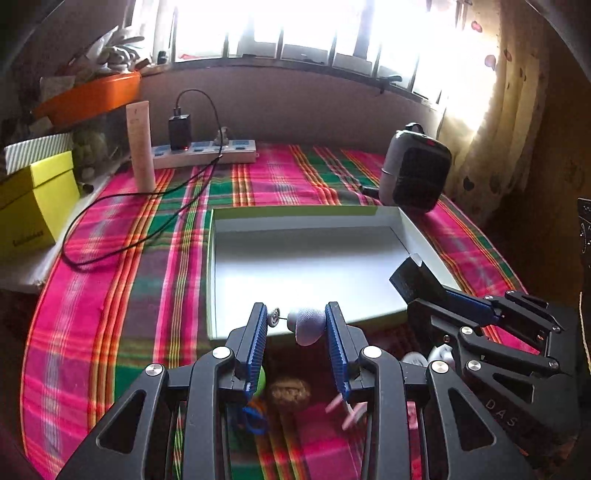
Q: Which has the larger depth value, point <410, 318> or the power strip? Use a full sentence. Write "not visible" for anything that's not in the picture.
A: Looking at point <410, 318> and the power strip, the one further back is the power strip.
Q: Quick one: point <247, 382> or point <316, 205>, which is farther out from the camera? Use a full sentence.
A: Between point <316, 205> and point <247, 382>, the more distant from the lens is point <316, 205>.
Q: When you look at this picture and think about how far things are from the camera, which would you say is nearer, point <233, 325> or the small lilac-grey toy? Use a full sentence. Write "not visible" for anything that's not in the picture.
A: Between point <233, 325> and the small lilac-grey toy, the one closer to the camera is the small lilac-grey toy.
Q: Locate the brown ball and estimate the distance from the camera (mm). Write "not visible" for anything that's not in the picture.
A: <290, 393>, 125 mm
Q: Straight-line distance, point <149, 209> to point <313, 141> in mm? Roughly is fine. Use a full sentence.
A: Measured in 3D, the distance from point <149, 209> to point <313, 141> is 475 mm.
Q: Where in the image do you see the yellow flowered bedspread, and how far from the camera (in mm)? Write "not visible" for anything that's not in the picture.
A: not visible
